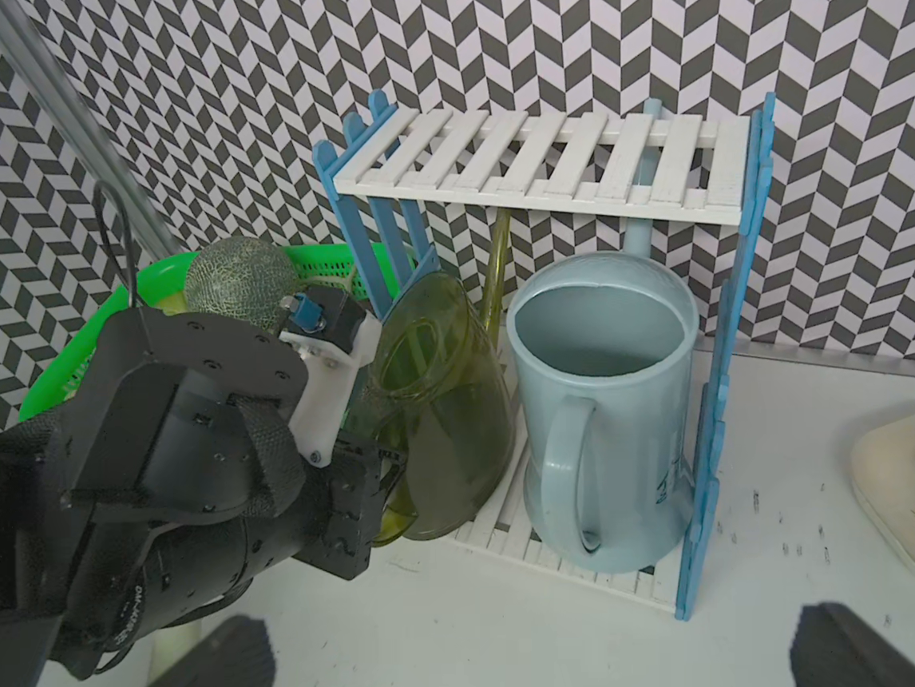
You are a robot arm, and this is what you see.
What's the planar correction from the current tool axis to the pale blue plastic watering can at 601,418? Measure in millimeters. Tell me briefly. You'd move 66 millimetres to the right and 97 millimetres down.
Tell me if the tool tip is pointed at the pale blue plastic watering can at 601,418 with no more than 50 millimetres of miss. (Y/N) N
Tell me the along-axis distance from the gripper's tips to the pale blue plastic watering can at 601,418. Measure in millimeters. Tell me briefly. Roughly 185 millimetres ahead of the tips.
